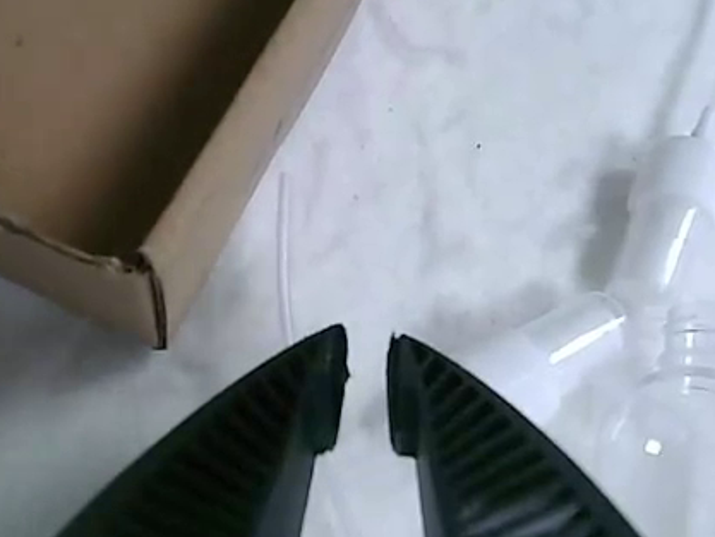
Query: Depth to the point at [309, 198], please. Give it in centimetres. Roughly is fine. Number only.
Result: 20
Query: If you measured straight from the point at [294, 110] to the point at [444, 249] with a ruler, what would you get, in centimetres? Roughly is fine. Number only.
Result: 5
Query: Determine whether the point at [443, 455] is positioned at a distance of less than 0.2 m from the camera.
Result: Yes.
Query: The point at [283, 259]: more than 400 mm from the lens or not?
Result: No.
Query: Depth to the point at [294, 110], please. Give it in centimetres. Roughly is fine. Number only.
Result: 19
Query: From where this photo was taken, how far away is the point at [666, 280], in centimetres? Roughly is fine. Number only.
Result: 20
